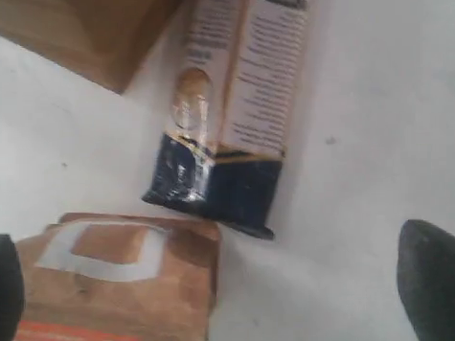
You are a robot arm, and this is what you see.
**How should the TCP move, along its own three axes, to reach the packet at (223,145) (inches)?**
In the end effector's own frame, reaching the packet at (223,145) takes a move of 0.7 inches to the right, 1.8 inches down and 8.2 inches forward.

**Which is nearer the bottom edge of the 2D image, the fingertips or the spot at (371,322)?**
The spot at (371,322) is nearer the bottom of the 2D image than the fingertips.

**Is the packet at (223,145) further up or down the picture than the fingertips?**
The packet at (223,145) is further up in the picture.

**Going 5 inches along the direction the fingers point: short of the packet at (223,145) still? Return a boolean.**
True

